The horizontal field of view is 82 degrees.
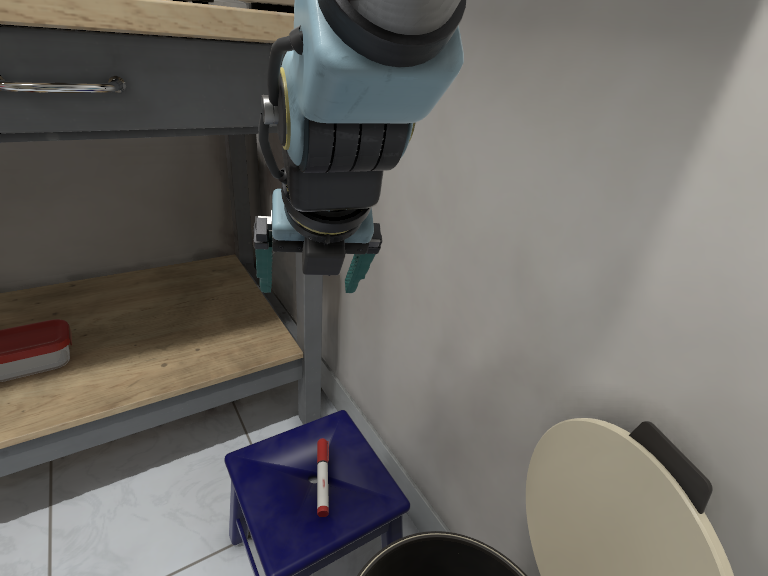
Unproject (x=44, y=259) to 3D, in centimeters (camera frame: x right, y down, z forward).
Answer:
(-89.9, -7.5, 117.0)

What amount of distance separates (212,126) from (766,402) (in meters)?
0.738

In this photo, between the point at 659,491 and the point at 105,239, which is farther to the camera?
the point at 105,239

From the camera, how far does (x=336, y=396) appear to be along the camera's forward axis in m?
1.166

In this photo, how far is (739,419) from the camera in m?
0.375

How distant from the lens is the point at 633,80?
0.391m

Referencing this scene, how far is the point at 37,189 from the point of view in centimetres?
109.1

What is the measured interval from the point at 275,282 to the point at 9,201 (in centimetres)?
69.8

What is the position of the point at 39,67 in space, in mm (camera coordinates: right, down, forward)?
(-424, -271, 543)

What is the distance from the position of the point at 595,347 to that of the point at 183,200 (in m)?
1.189

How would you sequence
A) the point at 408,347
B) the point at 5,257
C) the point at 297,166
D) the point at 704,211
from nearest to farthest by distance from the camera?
the point at 297,166
the point at 704,211
the point at 408,347
the point at 5,257

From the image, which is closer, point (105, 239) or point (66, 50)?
point (66, 50)

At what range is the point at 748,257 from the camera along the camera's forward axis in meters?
0.346

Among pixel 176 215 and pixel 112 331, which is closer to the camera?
pixel 112 331

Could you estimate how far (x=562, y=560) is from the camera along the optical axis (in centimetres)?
48.1

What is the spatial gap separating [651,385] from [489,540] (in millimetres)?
438

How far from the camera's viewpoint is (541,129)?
1.576 feet

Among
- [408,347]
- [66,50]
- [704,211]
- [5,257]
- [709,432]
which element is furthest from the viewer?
[5,257]

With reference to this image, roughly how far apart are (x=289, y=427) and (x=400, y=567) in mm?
606

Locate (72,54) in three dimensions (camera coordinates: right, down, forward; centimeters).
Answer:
(-39.0, -29.3, 55.3)

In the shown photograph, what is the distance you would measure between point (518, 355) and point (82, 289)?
1.115m

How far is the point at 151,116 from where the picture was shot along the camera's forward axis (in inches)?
24.77

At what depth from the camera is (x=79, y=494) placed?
925mm
